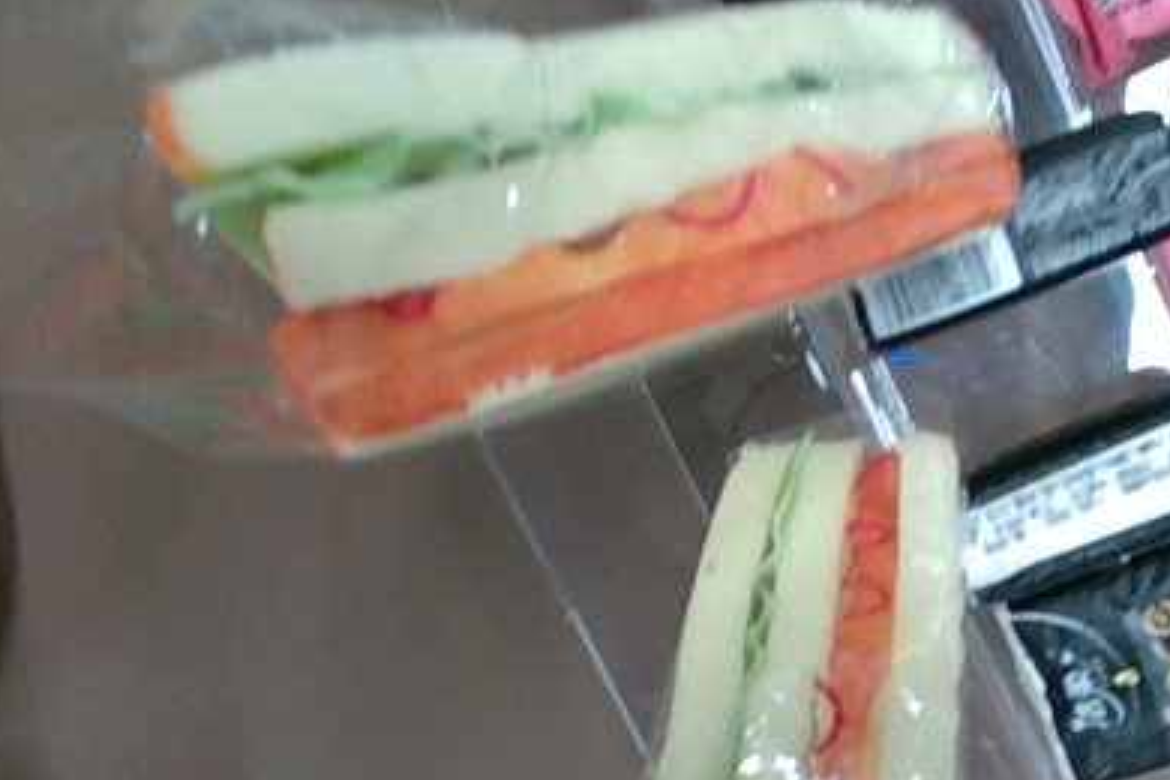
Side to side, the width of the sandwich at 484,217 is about 47 millimeters.
